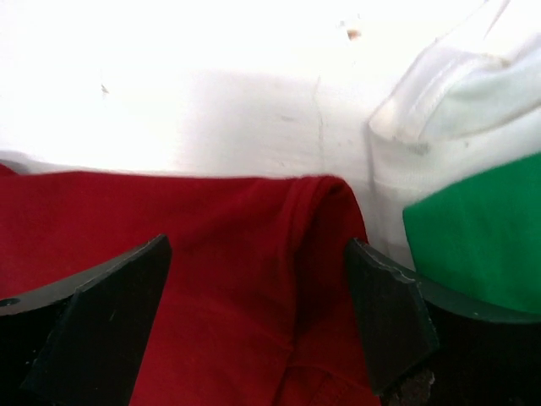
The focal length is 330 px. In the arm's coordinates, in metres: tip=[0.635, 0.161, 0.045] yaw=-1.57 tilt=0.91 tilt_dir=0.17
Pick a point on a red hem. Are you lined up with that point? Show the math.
Red hem: at (211, 237)
Where the gripper would land, going straight down: (260, 243)
Gap right in the picture ≈ -0.025 m
Gap up in the picture ≈ 0.003 m
Picture right, in the arm's axes = (cos(yaw), sin(yaw)) = (cos(-1.57), sin(-1.57)) = (0.001, -1.000)
Picture up, in the arm's axes = (-sin(yaw), cos(yaw)) = (1.000, 0.001)
Move = gap right × picture right + gap up × picture up = -0.025 × (0.001, -1.000) + 0.003 × (1.000, 0.001) = (0.003, 0.025) m
Target = tip + move = (0.635, 0.161) + (0.003, 0.025) = (0.638, 0.186) m
Distance to move = √(0.003² + 0.025²) = 0.025 m
Lined up (within 0.02 m)? 0.025 ≥ 0.02, so no
